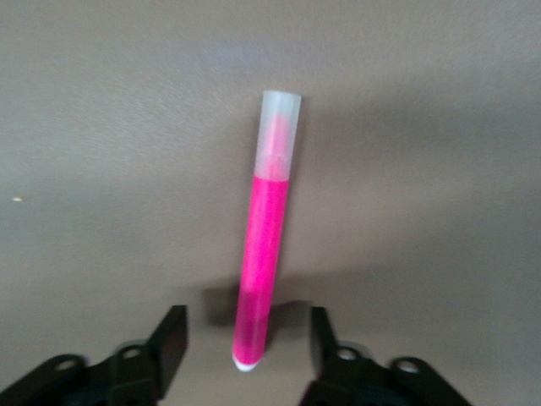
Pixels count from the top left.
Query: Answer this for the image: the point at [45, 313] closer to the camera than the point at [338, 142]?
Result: no
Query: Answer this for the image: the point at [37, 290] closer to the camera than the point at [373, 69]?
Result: no
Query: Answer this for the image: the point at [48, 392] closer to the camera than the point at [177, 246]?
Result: yes
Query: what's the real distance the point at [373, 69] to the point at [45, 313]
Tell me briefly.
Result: 20.9 centimeters
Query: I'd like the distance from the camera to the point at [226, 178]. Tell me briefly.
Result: Roughly 15.1 centimeters from the viewpoint.
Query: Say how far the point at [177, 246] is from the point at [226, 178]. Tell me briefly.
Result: roughly 4.3 centimeters
